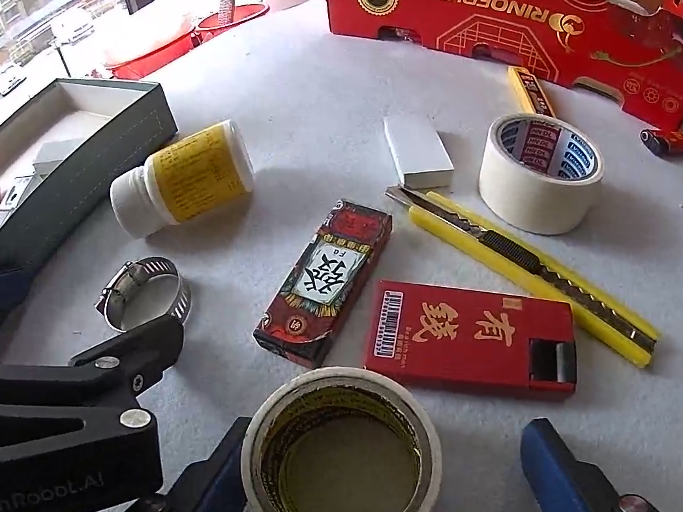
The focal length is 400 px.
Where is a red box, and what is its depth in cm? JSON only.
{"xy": [430, 333], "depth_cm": 12.6}
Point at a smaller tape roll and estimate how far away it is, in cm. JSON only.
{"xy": [550, 186], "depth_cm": 13.9}
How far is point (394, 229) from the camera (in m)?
0.16
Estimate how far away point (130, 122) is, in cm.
16.6
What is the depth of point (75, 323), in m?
0.14
